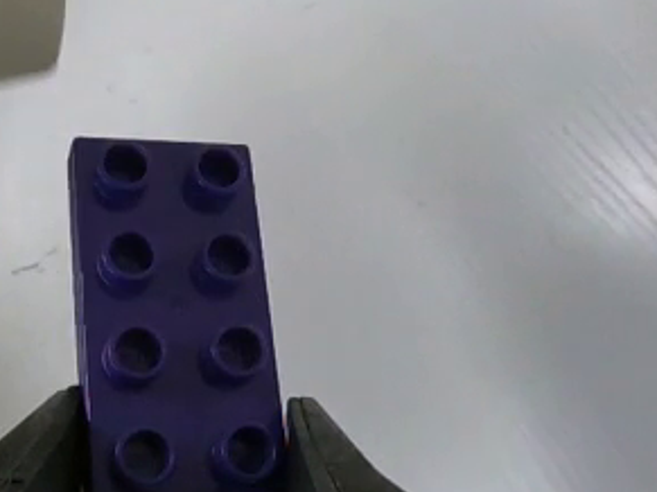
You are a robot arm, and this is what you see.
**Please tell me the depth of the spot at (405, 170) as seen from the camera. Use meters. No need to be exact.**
0.34 meters

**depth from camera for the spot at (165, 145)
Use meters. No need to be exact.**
0.15 meters

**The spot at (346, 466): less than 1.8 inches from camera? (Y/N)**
N

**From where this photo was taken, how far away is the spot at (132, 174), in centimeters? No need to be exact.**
15 centimeters

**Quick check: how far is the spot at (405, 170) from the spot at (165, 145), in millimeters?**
199 millimeters

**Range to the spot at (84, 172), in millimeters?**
142 millimeters

